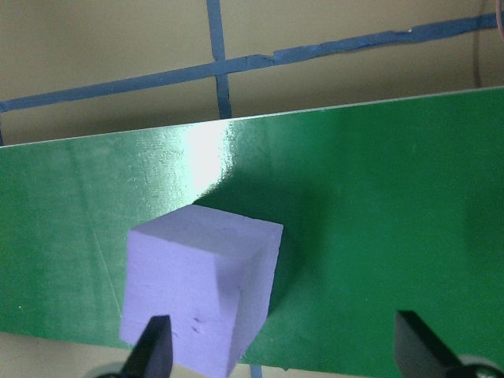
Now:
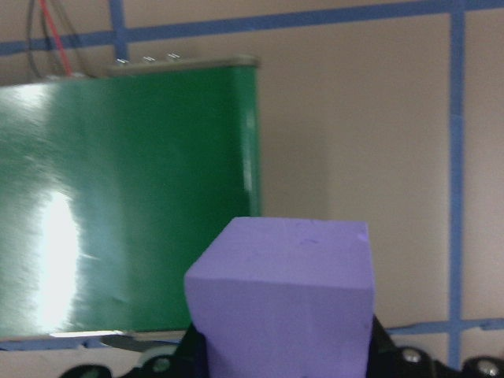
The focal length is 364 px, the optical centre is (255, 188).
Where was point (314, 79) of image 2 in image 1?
out of view
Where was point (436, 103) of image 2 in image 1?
out of view
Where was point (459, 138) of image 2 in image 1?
out of view
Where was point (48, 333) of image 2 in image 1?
out of view
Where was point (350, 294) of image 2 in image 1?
moved
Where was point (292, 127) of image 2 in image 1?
out of view
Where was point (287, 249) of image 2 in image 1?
moved
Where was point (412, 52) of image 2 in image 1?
out of view
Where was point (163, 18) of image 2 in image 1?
out of view
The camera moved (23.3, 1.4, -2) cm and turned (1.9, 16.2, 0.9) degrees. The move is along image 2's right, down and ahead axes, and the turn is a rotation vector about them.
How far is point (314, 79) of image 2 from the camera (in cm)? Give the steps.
In image 1: out of view, so can't triangulate
Depth by eye: about 25.9 cm
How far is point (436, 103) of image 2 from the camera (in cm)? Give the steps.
In image 1: out of view, so can't triangulate
Depth by eye: about 25.8 cm
